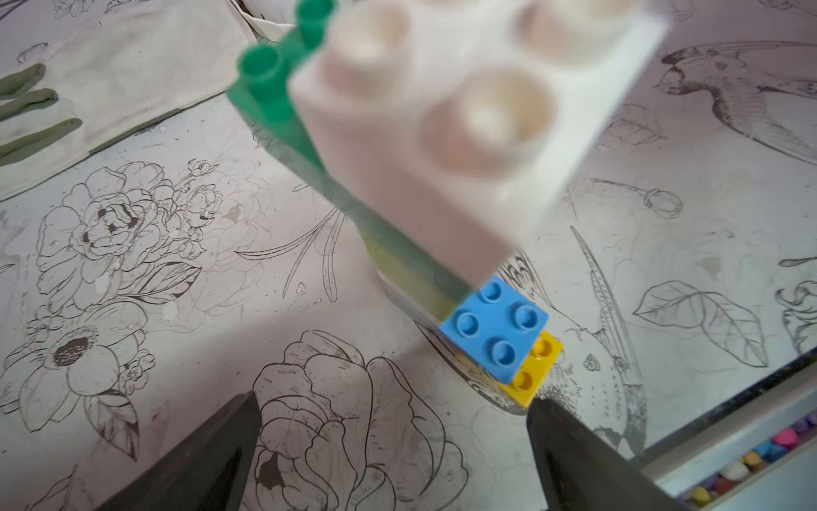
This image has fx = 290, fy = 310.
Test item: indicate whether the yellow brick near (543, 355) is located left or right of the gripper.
right

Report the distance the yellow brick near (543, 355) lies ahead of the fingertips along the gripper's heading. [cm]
3.0

